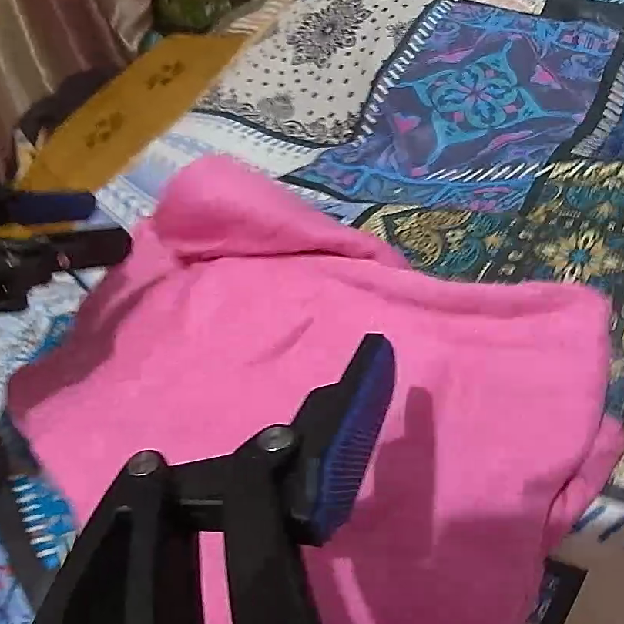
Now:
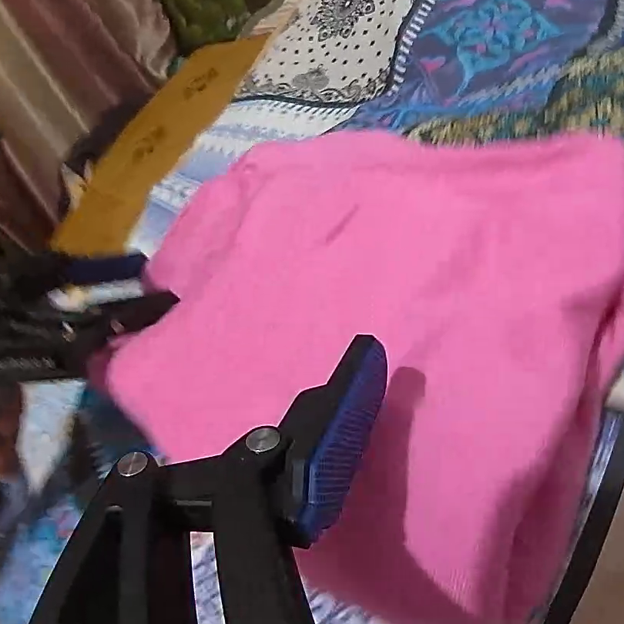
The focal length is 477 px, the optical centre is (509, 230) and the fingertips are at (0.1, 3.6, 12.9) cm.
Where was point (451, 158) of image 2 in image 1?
[423, 285]
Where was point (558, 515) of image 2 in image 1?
out of view
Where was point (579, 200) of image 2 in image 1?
[551, 365]
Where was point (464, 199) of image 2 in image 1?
[431, 338]
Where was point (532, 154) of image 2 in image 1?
[508, 300]
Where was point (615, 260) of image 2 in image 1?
[580, 441]
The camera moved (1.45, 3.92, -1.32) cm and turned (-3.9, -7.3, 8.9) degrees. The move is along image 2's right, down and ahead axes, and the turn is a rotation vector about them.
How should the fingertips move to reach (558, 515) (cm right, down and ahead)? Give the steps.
In image 1: out of view, so can't triangulate
Estimated depth ≈ 11.9 cm
Right of the camera ≈ 1.4 cm
Down from the camera ≈ 8.2 cm
Offset = (right, down, depth) - fingertips = (1.4, 8.2, 11.9) - (0.1, 3.6, 12.9) = (1.3, 4.6, -1.0) cm
Between the fingers? no
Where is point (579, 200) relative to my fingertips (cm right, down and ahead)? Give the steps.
In image 1: (551, 365)
Lens distortion: small
Without the rotation = (551, 365) rotated by (3.9, 7.3, -8.9) degrees = (630, 320)
Disparity in y = 320 - 200 = 120 px
Pixels from centre = 320 - 230 = 90 px
Depth = (focal length × move down - pixels from centre × move ahead) / disparity = (477 × 3.92 - 90 × (-1.32)) / 120 = (1869.84 - (-118.8)) / 120 = 1988.64 / 120 = 16.6 cm
Right of the camera = (x - centre x) × depth / focal length = (579 - 509) × 16.6 / 477 = 2.4 cm
Down from the camera = (y - centre y) × depth / focal length = (200 - 230) × 16.6 / 477 = -1.0 cm
Offset = (right, down, depth) - fingertips = (2.4, -1.0, 16.6) - (0.1, 3.6, 12.9) = (2.3, -4.6, 3.7) cm
Between the fingers? no
